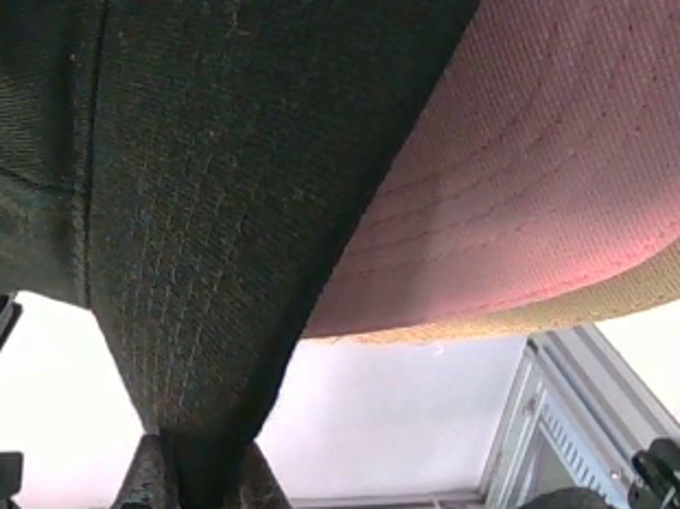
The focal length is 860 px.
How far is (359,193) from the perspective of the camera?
10.9 cm

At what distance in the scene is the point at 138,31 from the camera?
0.11m

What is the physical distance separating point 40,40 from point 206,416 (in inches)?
2.25

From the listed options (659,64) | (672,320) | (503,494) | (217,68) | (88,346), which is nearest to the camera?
(217,68)

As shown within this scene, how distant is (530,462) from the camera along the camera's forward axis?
0.88 meters

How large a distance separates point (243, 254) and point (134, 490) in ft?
0.11

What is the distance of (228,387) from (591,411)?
693 mm

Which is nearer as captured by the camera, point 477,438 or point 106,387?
point 106,387

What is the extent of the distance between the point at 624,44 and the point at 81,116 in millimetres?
76

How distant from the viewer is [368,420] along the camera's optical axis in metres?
0.89

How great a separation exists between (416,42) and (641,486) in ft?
2.10

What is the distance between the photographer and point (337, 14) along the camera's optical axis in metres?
0.11

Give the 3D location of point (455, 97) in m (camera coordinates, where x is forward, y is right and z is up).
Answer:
(0.127, 0.016, 0.022)

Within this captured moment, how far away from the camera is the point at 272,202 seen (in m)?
0.11

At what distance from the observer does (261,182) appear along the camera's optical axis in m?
0.11

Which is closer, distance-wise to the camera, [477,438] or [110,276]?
[110,276]

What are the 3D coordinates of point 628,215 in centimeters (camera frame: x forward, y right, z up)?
(14.6, 4.6, 0.6)

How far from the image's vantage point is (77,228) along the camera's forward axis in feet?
0.41

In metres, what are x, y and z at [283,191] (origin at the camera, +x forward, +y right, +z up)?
(0.111, -0.007, 0.008)

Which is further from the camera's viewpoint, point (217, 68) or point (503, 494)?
point (503, 494)

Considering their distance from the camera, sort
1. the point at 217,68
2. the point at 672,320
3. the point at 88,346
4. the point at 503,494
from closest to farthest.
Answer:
the point at 217,68, the point at 672,320, the point at 88,346, the point at 503,494

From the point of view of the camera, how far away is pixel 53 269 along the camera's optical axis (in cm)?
13.6

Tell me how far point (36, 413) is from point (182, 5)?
2.442 ft
